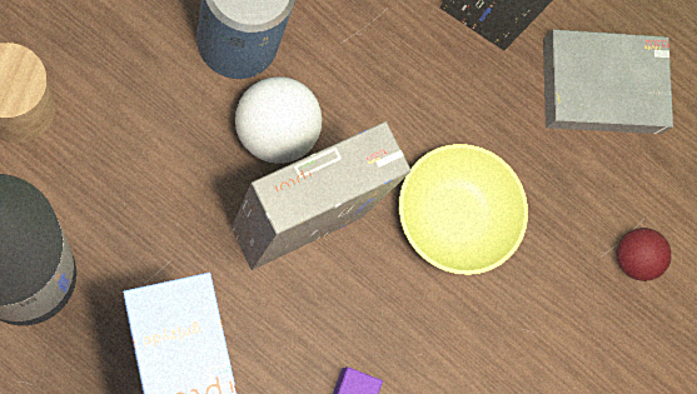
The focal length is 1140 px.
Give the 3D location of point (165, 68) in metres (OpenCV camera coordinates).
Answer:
(-0.145, -0.103, 0.902)

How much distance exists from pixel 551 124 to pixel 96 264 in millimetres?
381

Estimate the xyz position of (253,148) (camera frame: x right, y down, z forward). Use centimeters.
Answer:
(-7.2, -3.7, 85.9)

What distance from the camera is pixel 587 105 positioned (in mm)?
930

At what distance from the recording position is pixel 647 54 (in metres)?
0.949

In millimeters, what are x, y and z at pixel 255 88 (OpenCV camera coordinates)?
(-70, -82, 858)

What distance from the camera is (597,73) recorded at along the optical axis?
93.8cm

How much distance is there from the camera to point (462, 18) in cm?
94.5

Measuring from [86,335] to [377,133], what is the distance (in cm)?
28.4

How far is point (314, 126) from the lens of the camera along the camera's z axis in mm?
859

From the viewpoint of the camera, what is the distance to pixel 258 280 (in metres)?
0.883

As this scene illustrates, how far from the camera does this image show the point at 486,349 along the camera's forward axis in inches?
35.56

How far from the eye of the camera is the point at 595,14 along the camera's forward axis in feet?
3.203

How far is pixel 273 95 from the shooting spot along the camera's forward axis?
0.847 metres

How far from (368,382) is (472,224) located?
15.7 cm

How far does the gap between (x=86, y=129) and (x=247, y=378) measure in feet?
0.751
